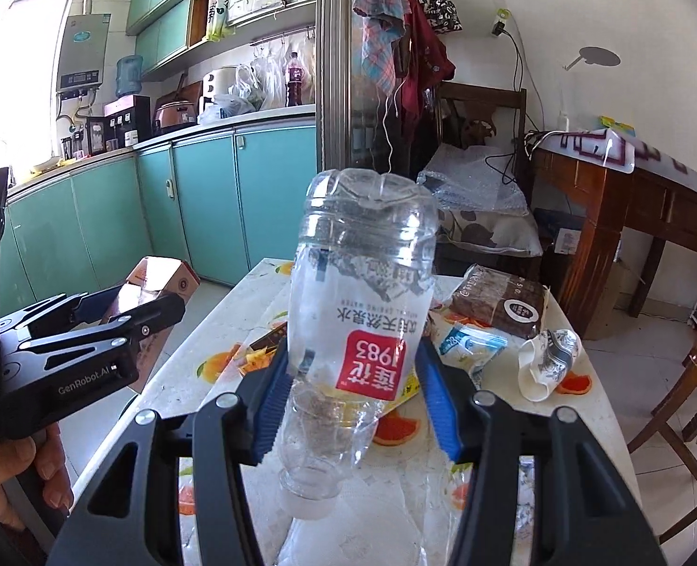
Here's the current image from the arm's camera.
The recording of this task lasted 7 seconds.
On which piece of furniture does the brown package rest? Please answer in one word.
Table

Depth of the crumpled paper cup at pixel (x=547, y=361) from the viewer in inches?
10 in

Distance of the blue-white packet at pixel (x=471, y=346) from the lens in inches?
12 in

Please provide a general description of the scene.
An upside-down clear bottle is positioned between two gripper jaws above a table covered with a fruit-patterned cloth. Several packets and a crumpled cup lie on the table, and a second gripper appears on the left. Kitchen cabinets, a wall-mounted appliance and wooden furniture are visible in the background.

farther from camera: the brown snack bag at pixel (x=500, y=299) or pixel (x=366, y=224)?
the brown snack bag at pixel (x=500, y=299)

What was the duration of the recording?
7 seconds

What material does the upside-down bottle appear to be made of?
Clear plastic

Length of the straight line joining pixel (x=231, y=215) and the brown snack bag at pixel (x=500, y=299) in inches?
40 in

